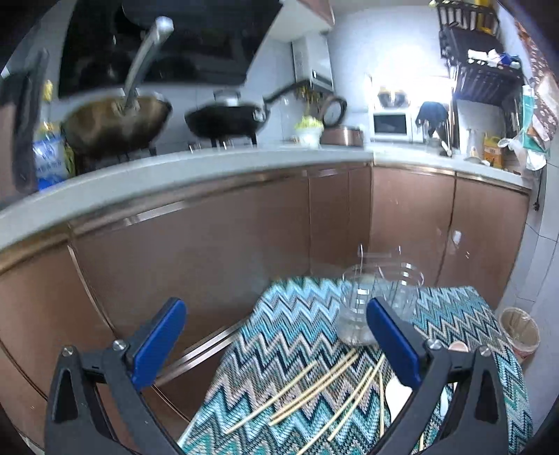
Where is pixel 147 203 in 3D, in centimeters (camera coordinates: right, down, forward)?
(-19.6, -5.0, 28.3)

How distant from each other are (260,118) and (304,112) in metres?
0.93

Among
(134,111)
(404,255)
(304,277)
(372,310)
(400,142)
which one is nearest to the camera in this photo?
(372,310)

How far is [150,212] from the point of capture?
28.8cm

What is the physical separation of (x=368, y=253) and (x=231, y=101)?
41.13 inches

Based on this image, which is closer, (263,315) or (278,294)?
(263,315)

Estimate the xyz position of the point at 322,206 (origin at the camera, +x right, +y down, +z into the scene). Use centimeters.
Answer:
(14.8, -9.4, 67.5)

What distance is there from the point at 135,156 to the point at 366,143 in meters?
1.54

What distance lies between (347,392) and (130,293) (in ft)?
1.24

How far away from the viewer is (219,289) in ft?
1.40

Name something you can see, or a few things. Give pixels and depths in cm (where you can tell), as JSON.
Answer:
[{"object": "waste bin", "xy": [518, 333]}, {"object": "holder", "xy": [378, 308], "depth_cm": 10.2}]

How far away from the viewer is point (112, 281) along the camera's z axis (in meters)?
0.26

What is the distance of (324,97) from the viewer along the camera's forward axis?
4.427ft

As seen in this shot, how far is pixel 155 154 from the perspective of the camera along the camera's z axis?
0.54 meters

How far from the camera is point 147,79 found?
56.6 cm

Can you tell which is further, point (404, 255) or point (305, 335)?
point (404, 255)

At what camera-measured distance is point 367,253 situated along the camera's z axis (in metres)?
1.18

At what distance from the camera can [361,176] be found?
897 mm
